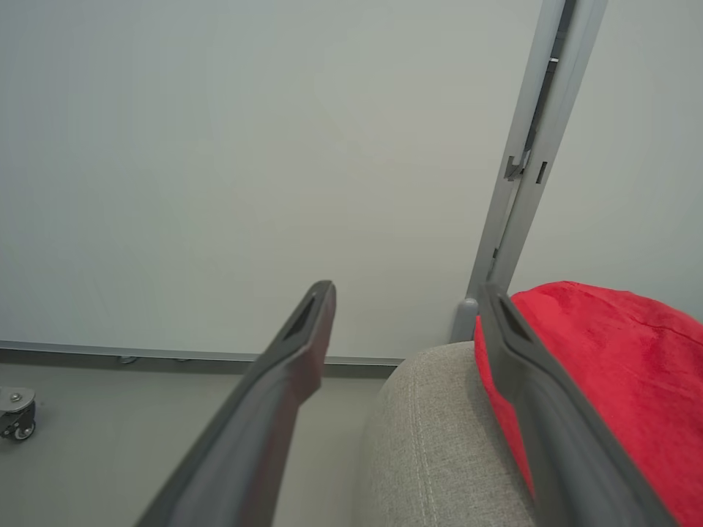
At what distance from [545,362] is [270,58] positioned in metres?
0.514

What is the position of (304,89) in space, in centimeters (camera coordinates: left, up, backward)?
(6.2, 23.4, -49.1)

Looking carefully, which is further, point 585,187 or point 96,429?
point 96,429

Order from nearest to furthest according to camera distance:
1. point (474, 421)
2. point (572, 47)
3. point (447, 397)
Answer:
point (474, 421) < point (447, 397) < point (572, 47)

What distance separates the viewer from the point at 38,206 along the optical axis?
577 mm

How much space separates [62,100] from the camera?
0.504 m

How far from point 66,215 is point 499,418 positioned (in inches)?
26.05

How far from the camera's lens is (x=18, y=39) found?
1.530 feet

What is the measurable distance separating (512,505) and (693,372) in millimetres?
146

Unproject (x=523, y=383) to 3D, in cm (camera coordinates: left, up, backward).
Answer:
(-3.7, -2.6, -7.3)

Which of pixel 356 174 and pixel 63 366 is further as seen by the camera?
pixel 63 366

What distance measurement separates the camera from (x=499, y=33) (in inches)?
17.67

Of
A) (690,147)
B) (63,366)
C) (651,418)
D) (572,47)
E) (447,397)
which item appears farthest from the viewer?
(63,366)

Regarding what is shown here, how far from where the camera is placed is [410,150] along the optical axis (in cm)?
52.6

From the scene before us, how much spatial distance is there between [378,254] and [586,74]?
0.405m

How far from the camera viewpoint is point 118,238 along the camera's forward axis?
60.2 centimetres

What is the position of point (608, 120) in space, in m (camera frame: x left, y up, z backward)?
(-0.382, 0.214, -0.488)

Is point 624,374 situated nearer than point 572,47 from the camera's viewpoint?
Yes

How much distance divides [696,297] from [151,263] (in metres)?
1.011

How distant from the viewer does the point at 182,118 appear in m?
0.513

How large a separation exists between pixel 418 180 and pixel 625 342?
37.4cm

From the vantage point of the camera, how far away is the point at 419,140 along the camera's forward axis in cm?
51.9

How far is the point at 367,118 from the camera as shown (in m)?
0.507
